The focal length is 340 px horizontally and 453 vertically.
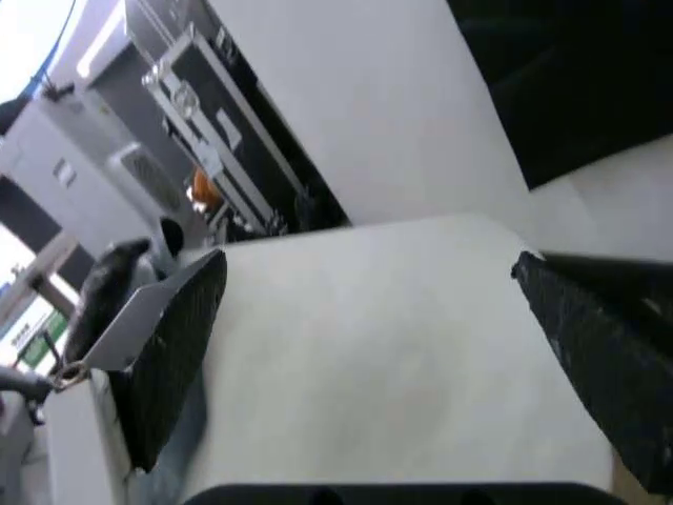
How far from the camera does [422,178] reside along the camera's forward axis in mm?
655

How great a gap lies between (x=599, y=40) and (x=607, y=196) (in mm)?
171

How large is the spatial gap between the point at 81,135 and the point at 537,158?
1672 millimetres

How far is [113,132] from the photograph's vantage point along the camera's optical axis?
1.64 metres

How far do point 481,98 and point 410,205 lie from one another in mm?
297

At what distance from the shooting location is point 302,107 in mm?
799

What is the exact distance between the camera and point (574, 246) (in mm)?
497

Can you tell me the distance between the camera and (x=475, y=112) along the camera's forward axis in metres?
0.47

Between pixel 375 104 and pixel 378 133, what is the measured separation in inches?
2.17

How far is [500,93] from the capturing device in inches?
14.80

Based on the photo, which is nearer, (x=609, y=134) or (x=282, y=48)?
(x=609, y=134)

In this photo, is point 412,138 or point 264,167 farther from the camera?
point 264,167

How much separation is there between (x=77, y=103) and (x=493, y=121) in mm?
1760

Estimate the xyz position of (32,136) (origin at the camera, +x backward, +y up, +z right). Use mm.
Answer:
(-1311, 342, -1160)

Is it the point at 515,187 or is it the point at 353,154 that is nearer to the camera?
the point at 515,187

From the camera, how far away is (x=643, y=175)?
0.37m

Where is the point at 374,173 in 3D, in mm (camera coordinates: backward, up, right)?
(-759, 135, 96)

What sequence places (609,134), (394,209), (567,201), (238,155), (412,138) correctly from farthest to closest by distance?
1. (238,155)
2. (394,209)
3. (412,138)
4. (567,201)
5. (609,134)

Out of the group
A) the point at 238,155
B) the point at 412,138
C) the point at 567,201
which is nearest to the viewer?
the point at 567,201

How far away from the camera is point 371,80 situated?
1.905 ft

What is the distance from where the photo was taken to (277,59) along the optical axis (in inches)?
29.11

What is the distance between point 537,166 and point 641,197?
11.8 centimetres

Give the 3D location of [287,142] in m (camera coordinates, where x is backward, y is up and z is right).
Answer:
(-1.373, 0.337, -0.178)
